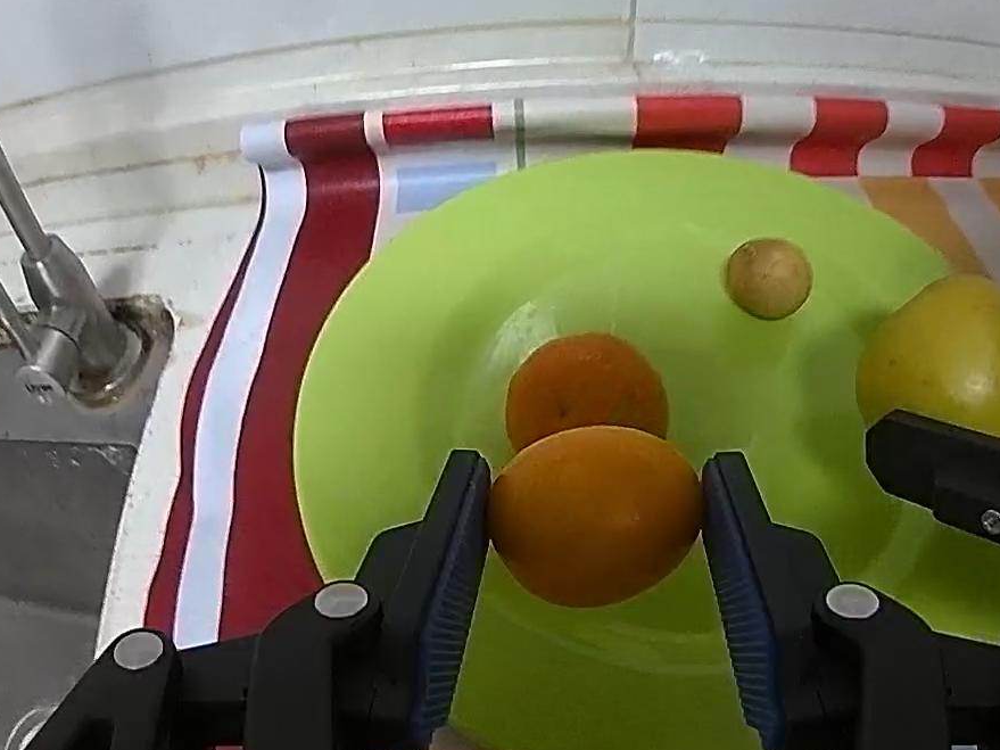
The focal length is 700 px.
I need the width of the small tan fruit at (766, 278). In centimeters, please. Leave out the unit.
2.9

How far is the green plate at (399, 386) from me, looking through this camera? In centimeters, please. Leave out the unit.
19.3

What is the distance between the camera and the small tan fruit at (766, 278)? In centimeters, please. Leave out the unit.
21.5

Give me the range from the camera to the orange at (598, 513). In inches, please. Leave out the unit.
4.2

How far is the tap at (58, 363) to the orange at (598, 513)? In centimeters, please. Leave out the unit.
19.9

